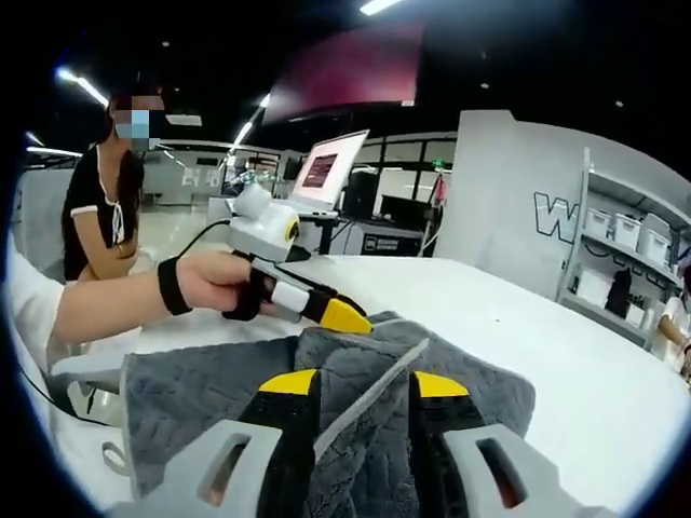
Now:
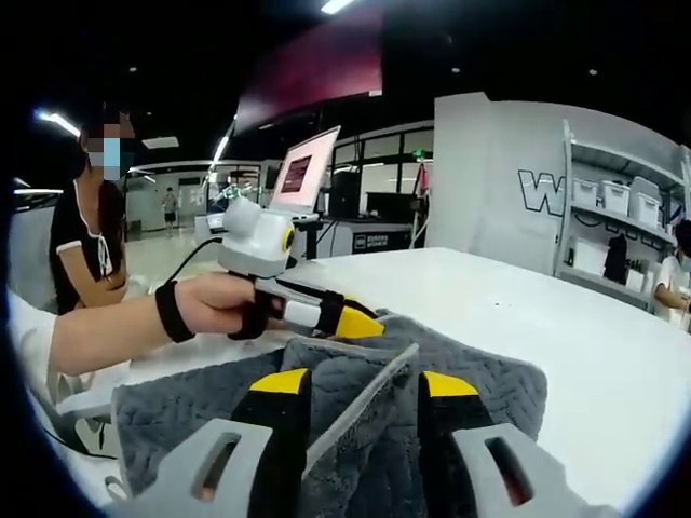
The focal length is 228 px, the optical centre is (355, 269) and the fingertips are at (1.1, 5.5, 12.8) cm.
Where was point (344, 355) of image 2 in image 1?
[358, 346]
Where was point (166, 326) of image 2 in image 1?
[166, 299]
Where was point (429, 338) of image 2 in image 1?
[432, 341]
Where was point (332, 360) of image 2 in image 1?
[345, 350]
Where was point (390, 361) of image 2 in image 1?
[401, 355]
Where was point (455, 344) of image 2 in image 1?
[456, 350]
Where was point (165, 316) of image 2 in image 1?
[165, 290]
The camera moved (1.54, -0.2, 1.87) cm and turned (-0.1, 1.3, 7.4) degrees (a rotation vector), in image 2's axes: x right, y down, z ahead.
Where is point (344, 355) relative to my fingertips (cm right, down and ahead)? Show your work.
In image 1: (358, 346)
Lens distortion: small
Corrected for the turn = (358, 346) rotated by (0.1, -1.3, -7.4) degrees = (363, 345)
Disparity in x = 363 - 344 = 19 px
Pixels from centre = 363 - 355 = 8 px
Depth = (focal length * move right - pixels from centre * move ahead) / disparity = (228 * 1.54 - 8 * 1.87) / 19 = (351.12 - 14.96) / 19 = 336.16 / 19 = 17.7 cm
Right of the camera: about -0.9 cm
Down from the camera: about 7.1 cm
From the fingertips = (right, down, depth) - fingertips = (-0.9, 7.1, 17.7) - (1.1, 5.5, 12.8) = (-2.0, 1.6, 4.9) cm
Between the fingers? no
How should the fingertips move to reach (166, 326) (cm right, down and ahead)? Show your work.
In image 1: (166, 299)
Lens distortion: too large to triangulate
Depth by eye: about 16.6 cm
Right of the camera: about -19.1 cm
Down from the camera: about 5.8 cm
From the fingertips = (right, down, depth) - fingertips = (-19.1, 5.8, 16.6) - (1.1, 5.5, 12.8) = (-20.2, 0.3, 3.8) cm
Between the fingers? no
